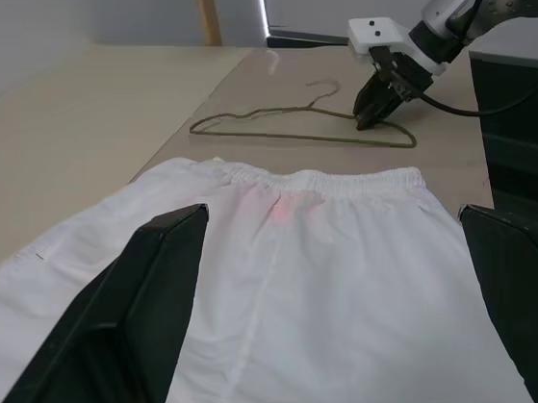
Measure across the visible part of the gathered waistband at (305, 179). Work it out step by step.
Actual size ~ 18.9 cm
Edge pixels: (228, 176), (425, 184)
Size in pixels = sqrt((425 - 228)**2 + (184 - 176)**2) = 197 px
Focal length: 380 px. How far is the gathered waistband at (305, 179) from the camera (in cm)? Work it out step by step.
Depth = focal length * actual size / size in pixels = 380 * 18.9 / 197 = 36.5 cm
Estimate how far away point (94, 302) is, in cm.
6.3
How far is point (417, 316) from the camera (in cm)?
26.3
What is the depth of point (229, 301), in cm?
28.1
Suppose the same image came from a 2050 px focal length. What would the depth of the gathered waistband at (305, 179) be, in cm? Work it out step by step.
Depth = focal length * actual size / size in pixels = 2050 * 18.9 / 197 = 196.7 cm
